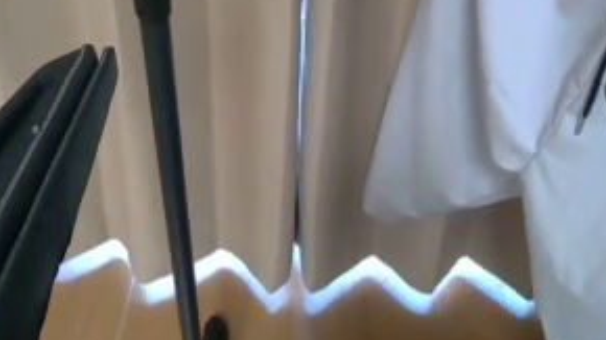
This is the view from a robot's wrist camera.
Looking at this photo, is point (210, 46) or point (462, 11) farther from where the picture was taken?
Point (210, 46)
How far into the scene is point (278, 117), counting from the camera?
About 0.929 m
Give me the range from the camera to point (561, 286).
About 0.673 m
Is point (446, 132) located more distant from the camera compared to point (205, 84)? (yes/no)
No
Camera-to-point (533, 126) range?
About 0.609 m
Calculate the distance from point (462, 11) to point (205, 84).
About 0.421 m
